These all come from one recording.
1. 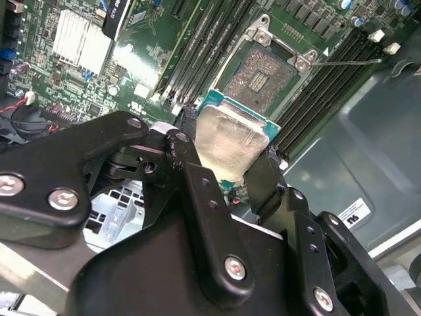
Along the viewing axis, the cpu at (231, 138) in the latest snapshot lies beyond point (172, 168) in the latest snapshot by 5 cm.
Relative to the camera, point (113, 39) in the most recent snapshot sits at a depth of 17 cm.
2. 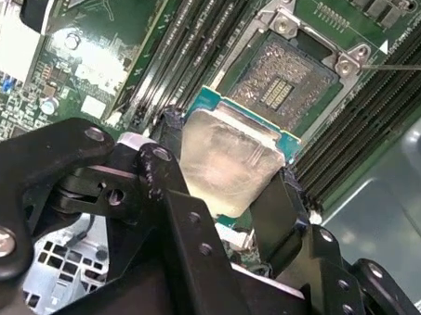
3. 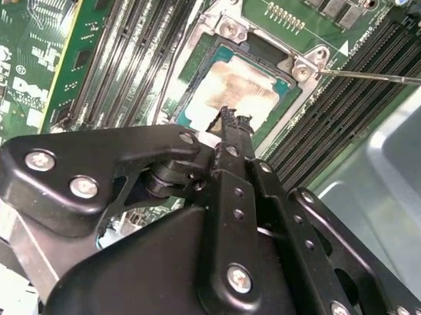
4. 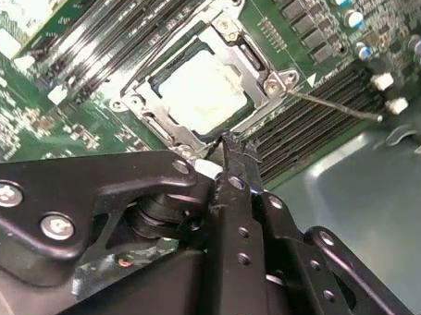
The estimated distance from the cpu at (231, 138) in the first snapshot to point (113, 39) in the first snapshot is 11 cm.
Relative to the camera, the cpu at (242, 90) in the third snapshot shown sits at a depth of 17 cm.
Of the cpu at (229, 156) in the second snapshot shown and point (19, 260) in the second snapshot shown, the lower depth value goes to point (19, 260) in the second snapshot shown.
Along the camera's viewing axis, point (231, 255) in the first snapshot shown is 6 cm out.
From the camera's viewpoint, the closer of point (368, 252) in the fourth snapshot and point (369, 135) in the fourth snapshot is point (368, 252) in the fourth snapshot.
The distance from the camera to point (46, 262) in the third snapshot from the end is 29 cm.
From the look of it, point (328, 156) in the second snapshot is 26 cm from the camera.
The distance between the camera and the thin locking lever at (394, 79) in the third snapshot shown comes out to 12 cm.
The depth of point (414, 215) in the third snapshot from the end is 21 cm.
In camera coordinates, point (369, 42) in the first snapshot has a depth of 22 cm.
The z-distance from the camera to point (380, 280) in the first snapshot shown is 9 cm.
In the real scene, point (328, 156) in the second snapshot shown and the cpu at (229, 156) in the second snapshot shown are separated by 13 cm, point to point.
